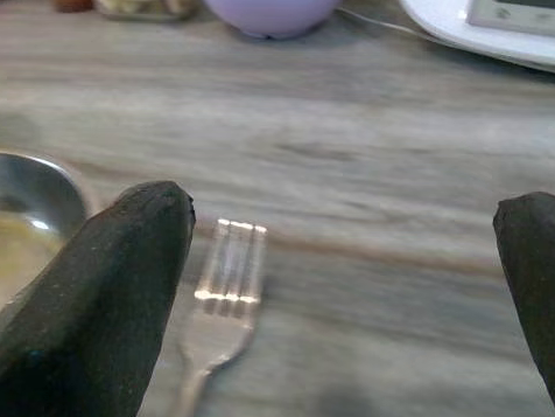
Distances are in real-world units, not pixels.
Distance from pixel [538, 358] to pixel [255, 63]? Answer in a sentence.
The 3D distance between pixel [255, 63] and pixel [538, 358] comes to 29.1 centimeters.
Pick the nearer of pixel [422, 174] and pixel [83, 11]. Answer in a sentence.
In this photo, of pixel [422, 174] and pixel [83, 11], the one closer to the camera is pixel [422, 174].
Is it more than 81 centimeters from the camera to pixel [202, 20]?
no
What's the 3D distance pixel [202, 20] to pixel [428, 96]? Answer in a sentence.
In the real scene, pixel [202, 20] and pixel [428, 96] are separated by 22.4 centimeters, point to point.
which of pixel [428, 96] and pixel [255, 63] does the camera see from farther away
Answer in a sentence.
Of the two, pixel [428, 96] and pixel [255, 63], the farther is pixel [255, 63].
